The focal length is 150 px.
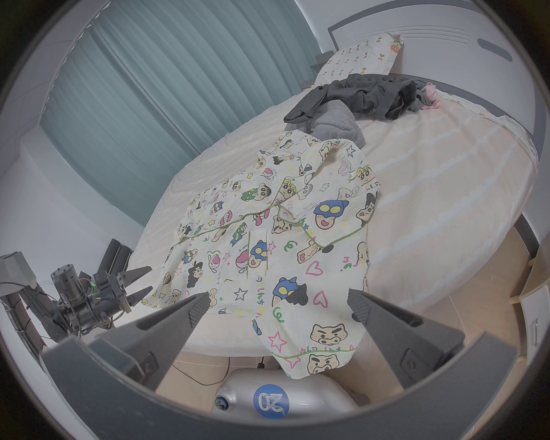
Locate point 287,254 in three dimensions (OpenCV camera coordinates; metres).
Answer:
(0.021, 0.055, 0.233)

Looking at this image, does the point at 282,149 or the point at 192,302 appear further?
the point at 282,149

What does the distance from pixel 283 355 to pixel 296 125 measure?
0.564 m

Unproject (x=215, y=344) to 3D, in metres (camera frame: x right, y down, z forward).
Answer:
(-0.106, 0.225, 0.207)

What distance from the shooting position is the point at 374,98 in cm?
27.5

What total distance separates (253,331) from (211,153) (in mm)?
1095

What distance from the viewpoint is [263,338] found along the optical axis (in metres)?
0.174

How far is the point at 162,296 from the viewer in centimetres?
31.0

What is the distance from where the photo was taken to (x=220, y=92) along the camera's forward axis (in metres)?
1.103

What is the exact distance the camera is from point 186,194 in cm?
71.3

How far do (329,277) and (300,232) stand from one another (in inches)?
3.49

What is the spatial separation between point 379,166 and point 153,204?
8.056 feet

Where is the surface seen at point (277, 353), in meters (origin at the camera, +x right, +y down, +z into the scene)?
(0.004, 0.184, 0.160)

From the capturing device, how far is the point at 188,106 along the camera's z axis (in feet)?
3.641

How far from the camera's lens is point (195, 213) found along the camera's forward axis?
502 millimetres

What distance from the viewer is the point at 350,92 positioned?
11.43 inches

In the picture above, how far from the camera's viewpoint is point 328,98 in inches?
13.08

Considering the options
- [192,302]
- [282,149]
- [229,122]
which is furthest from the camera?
[229,122]

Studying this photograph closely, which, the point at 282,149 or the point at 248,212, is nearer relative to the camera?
the point at 248,212

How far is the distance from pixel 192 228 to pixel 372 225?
0.474m

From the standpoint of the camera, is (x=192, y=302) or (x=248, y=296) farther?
(x=248, y=296)

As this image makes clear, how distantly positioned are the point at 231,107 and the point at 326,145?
146.0cm

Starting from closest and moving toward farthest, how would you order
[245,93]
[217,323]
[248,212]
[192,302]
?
[192,302] < [217,323] < [248,212] < [245,93]
